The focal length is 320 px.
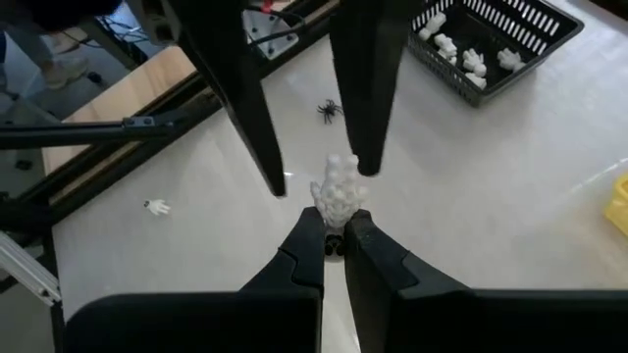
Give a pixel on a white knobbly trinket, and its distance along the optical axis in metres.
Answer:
(338, 194), 0.101 metres

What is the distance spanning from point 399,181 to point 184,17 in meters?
0.28

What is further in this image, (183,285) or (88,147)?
(88,147)

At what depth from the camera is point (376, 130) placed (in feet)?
0.40

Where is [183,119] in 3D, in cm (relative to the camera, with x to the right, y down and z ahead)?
(-17.3, -7.6, 43.0)

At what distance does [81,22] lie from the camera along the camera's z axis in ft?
0.39

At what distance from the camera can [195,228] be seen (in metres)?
0.39

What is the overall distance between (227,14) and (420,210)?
0.28 meters

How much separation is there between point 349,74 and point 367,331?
0.314ft

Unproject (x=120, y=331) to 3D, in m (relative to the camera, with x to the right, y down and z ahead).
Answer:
(-0.021, 0.017, 0.034)

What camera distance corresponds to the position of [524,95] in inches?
13.10

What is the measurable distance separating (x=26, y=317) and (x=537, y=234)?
0.60 m

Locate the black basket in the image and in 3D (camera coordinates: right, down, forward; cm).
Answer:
(500, 44), at (21.2, -14.7, 35.5)

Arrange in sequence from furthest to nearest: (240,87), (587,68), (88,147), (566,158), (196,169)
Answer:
1. (88,147)
2. (196,169)
3. (587,68)
4. (566,158)
5. (240,87)

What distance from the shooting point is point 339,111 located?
38.7cm

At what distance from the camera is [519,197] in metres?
0.30

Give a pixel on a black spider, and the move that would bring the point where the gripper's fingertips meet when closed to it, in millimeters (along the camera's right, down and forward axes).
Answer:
(330, 110), offset (12, -98, 283)

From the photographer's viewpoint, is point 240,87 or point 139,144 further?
point 139,144

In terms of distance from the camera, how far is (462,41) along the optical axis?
0.37 m

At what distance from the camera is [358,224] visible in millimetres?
94
